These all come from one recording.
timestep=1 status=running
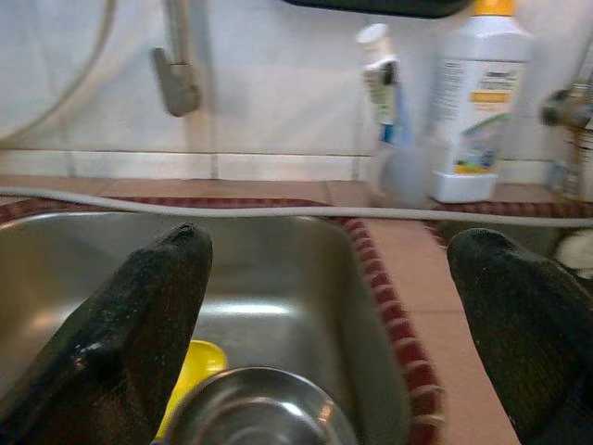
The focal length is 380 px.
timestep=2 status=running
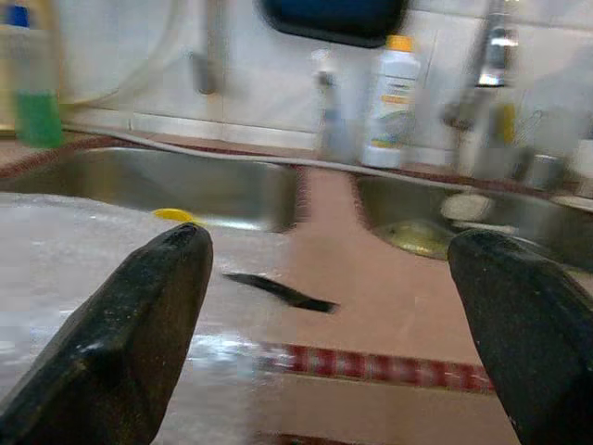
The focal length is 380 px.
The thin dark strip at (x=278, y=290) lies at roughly 30.1cm from the camera.
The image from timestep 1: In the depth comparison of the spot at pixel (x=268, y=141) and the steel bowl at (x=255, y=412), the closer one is the steel bowl at (x=255, y=412).
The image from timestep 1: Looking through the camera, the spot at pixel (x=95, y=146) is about 47.4cm away.
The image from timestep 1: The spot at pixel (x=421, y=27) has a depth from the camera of 43.2cm.
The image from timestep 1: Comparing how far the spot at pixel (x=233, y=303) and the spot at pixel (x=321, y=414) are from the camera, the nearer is the spot at pixel (x=321, y=414).
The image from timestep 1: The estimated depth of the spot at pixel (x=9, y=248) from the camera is 39.8cm.
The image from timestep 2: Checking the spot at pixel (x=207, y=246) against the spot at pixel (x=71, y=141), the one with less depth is the spot at pixel (x=207, y=246).
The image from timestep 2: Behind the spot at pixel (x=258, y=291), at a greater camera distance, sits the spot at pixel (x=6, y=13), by 23.5cm.
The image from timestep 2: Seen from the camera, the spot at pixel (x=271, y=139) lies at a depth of 75.5cm.
